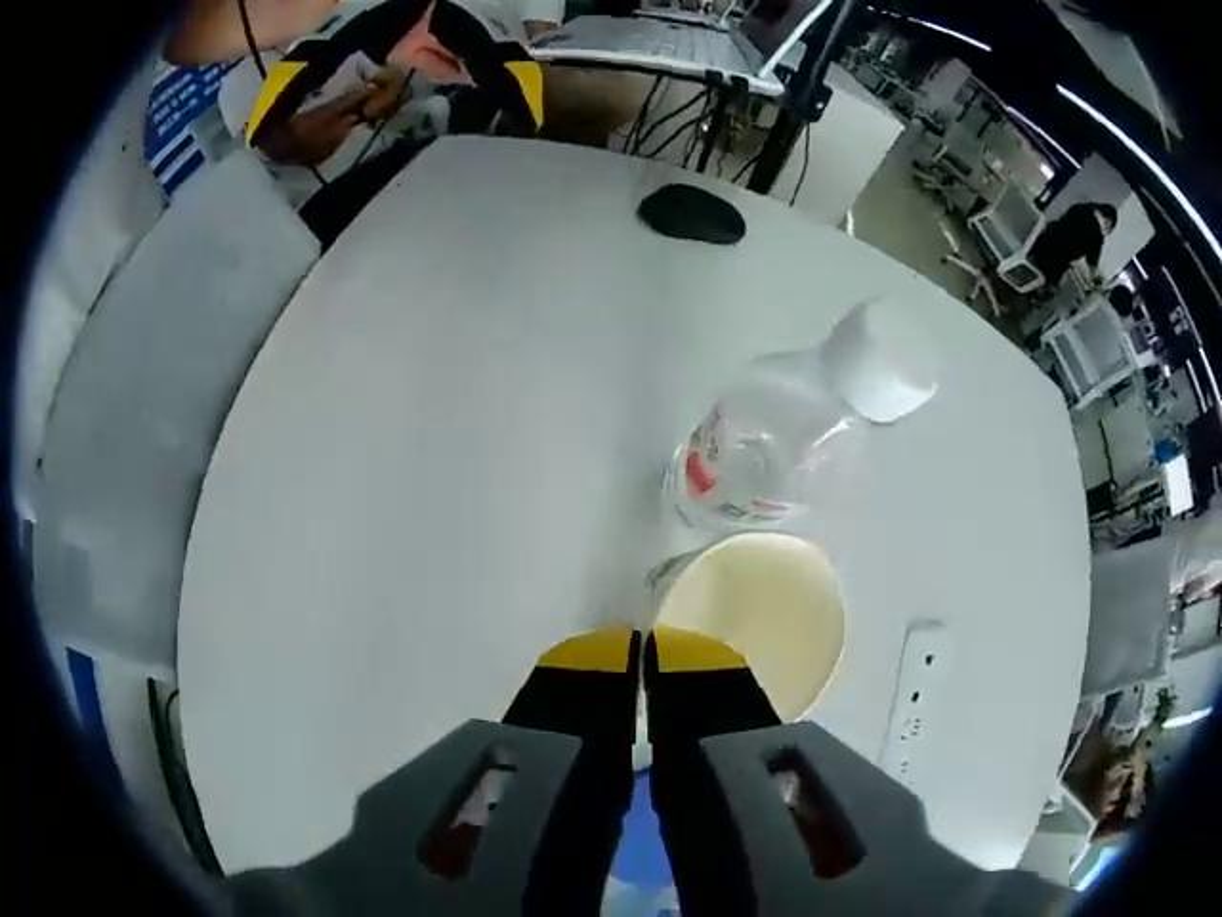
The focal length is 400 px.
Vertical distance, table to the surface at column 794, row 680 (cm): 12
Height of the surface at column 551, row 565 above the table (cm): 0
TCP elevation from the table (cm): 10
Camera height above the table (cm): 23
